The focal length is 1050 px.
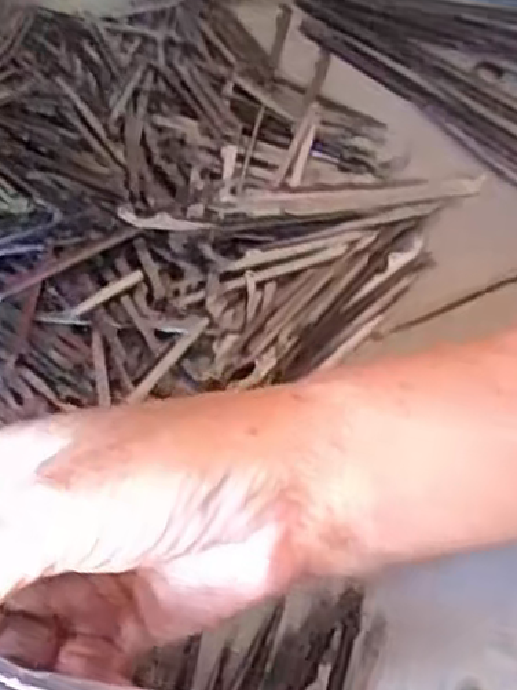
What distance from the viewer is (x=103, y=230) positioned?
0.42 metres

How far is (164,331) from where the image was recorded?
38.9 centimetres

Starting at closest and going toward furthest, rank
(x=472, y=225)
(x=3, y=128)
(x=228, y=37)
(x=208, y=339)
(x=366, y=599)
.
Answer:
(x=366, y=599), (x=208, y=339), (x=472, y=225), (x=3, y=128), (x=228, y=37)

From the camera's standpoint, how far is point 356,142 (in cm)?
47.5

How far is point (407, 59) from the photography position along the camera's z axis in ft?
1.71

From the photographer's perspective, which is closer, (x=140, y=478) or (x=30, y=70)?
(x=140, y=478)

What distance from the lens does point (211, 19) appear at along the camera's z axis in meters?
0.56

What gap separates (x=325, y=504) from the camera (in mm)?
267

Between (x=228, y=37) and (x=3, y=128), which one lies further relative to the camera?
(x=228, y=37)

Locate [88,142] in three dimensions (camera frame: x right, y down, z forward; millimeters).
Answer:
(-75, -89, 458)

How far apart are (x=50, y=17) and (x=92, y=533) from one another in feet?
1.28

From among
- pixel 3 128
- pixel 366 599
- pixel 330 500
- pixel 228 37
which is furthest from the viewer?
pixel 228 37

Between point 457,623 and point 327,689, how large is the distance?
1.76 inches

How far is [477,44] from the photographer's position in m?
0.52

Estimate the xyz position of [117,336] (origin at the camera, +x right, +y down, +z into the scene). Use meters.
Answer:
(-0.052, -0.003, 0.388)

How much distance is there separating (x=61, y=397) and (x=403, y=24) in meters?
0.28

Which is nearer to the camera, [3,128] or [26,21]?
[3,128]

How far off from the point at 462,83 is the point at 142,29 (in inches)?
6.56

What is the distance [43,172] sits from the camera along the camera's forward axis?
17.41 inches

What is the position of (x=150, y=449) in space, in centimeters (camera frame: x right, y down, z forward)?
(-2.6, 2.5, 24.9)

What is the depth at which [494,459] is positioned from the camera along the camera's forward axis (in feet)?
0.91

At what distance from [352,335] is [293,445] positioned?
0.14 metres

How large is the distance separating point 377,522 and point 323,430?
3.2cm
